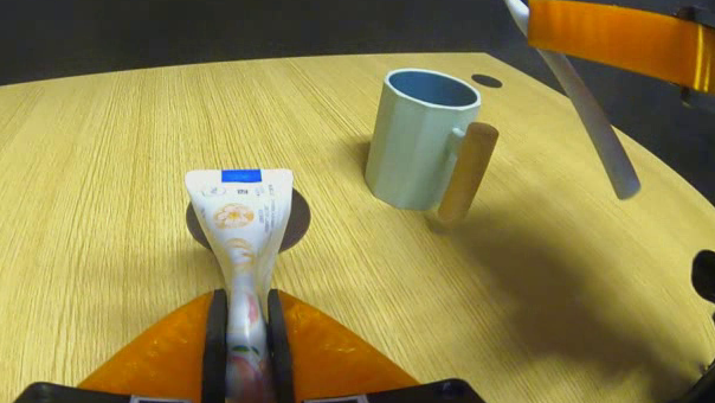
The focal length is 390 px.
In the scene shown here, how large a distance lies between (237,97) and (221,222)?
31.4 centimetres

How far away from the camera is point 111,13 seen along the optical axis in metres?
0.341

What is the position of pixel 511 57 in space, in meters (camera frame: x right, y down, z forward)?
(0.347, -0.314, 0.705)

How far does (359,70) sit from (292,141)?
23.6 cm

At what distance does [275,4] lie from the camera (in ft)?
1.448

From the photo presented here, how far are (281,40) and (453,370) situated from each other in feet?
1.660

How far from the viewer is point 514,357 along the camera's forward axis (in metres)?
0.217

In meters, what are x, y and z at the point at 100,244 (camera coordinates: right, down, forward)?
(-0.170, 0.042, 0.214)

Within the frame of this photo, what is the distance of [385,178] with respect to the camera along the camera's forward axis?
0.301m

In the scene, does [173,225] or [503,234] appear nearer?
[173,225]

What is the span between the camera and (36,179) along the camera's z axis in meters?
0.234

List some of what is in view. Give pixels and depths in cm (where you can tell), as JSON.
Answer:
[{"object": "pale green cup", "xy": [420, 138], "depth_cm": 26.3}, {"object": "wooden desktop", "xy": [19, 218], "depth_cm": 20.2}, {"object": "white toothpaste tube", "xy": [240, 218], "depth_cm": 14.9}, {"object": "dark round coaster", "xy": [294, 226]}, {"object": "toothbrush", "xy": [510, 2]}]

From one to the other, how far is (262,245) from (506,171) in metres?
0.307

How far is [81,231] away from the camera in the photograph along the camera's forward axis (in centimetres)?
21.6

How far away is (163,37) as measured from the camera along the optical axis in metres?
0.407

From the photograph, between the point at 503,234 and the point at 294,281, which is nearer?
the point at 294,281

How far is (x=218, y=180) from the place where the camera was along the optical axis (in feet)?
0.511
